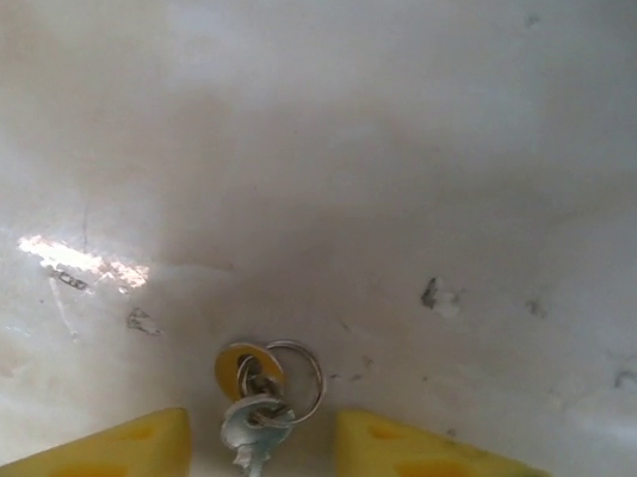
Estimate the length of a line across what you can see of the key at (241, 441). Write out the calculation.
Real size ~ 1.1 cm
Endpoints: (220, 430), (269, 456)
Size in pixels = sqrt((269 - 220)**2 + (456 - 430)**2) = 55 px
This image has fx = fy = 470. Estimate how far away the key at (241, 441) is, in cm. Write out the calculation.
Depth = focal length * real size / size in pixels = 470 * 1.1 / 55 = 9.4 cm
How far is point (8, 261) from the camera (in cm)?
8.9
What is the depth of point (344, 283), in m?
0.083
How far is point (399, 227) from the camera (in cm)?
7.9
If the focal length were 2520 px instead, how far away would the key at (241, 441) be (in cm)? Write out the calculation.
Depth = focal length * real size / size in pixels = 2520 * 1.1 / 55 = 50.4 cm
